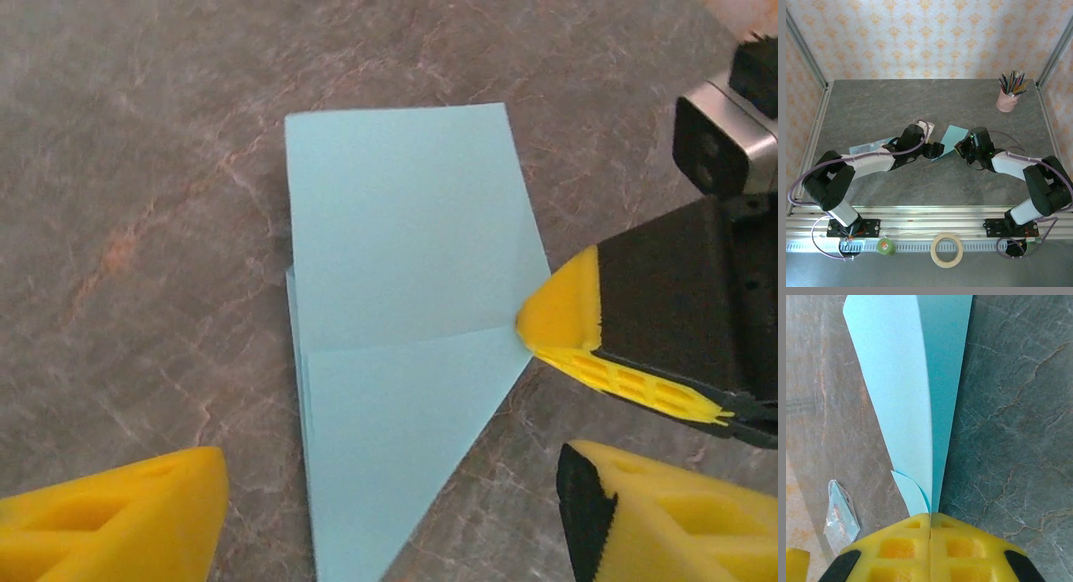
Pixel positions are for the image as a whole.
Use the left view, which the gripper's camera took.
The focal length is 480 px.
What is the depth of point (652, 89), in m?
0.367
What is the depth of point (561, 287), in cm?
15.3
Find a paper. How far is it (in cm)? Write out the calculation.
Location: (401, 279)
Edges: (411, 108), (428, 506)
Span in pixels = √((428 - 411)² + (506 - 108)²) = 398 px
Physical span ≈ 17.0 cm
Distance from the camera = focal length · physical span / span in pixels = 480 · 17.0 / 398 = 20.5 cm
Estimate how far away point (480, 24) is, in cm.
33.4
